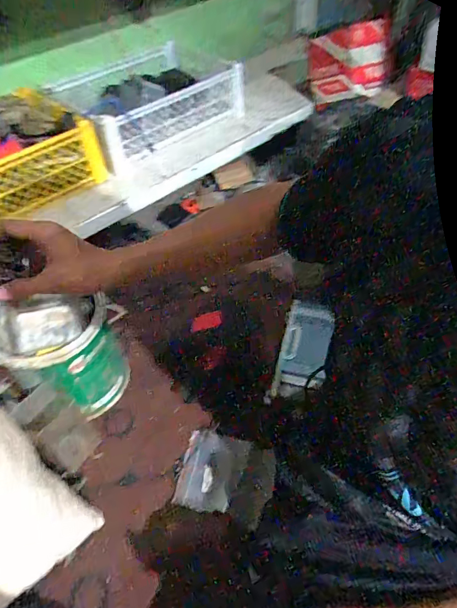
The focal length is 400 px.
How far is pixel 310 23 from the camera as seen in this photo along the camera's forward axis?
137.7 centimetres

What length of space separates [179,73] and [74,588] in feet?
4.309

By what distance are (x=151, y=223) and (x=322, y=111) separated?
1.867 ft

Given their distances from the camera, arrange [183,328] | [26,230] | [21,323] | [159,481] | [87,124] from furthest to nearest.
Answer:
1. [87,124]
2. [183,328]
3. [159,481]
4. [21,323]
5. [26,230]

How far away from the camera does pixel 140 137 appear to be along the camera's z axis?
3.143 feet

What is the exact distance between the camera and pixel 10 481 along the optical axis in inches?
19.37

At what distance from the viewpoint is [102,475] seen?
635mm

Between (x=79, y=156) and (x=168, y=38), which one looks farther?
(x=168, y=38)

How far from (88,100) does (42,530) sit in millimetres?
1063

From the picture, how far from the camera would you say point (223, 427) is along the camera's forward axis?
0.671 metres

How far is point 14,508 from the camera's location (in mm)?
478

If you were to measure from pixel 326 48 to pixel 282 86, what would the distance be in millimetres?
324

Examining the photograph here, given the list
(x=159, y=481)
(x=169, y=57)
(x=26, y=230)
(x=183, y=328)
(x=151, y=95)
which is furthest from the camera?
(x=169, y=57)

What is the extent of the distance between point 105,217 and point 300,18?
1.044m

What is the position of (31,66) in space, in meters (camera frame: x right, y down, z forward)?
(-0.504, -0.607, 1.025)

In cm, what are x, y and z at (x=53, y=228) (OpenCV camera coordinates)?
(-19.0, -8.2, 43.4)

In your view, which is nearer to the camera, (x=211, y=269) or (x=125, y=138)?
(x=211, y=269)

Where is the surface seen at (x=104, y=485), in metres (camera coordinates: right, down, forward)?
(-0.192, 0.280, 0.620)

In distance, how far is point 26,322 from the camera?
0.563 metres

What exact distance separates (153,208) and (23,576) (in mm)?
822

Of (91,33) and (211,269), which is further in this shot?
(91,33)

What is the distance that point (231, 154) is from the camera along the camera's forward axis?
103.9 centimetres

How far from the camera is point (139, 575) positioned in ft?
1.807
